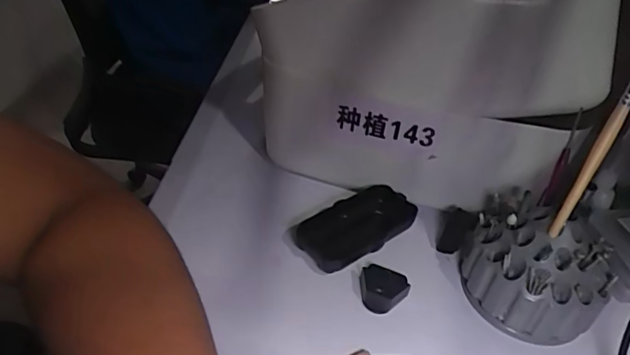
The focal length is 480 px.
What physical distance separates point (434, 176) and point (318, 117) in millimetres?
117

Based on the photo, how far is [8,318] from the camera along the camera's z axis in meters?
0.543

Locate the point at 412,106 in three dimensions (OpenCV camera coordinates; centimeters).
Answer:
(8.0, -5.8, 39.5)

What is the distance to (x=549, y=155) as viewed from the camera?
397 millimetres

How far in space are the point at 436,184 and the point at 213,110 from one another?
0.278 m

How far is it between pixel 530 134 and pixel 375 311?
18.9cm

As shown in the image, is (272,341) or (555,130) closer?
(272,341)

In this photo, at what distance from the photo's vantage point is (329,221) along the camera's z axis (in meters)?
0.412

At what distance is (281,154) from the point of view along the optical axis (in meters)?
0.488

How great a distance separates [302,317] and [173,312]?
0.114 meters

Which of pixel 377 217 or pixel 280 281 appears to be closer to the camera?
pixel 280 281

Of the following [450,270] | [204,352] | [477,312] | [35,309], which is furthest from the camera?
[450,270]

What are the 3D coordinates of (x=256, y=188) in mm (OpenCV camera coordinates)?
(-61, 11, 497)

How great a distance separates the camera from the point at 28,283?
290mm

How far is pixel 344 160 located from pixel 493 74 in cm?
15.4

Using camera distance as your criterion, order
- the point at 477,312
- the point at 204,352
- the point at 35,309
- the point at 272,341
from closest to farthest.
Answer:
the point at 204,352, the point at 35,309, the point at 272,341, the point at 477,312

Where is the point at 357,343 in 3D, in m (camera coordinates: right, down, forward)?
(0.030, 0.118, 0.342)

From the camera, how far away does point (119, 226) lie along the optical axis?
0.293 metres

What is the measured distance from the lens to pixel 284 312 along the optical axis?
361 millimetres

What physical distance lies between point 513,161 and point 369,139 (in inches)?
4.80

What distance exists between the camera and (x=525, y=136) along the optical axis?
15.44 inches

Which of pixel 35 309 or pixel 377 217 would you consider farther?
pixel 377 217

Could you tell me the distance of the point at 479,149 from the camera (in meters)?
0.406
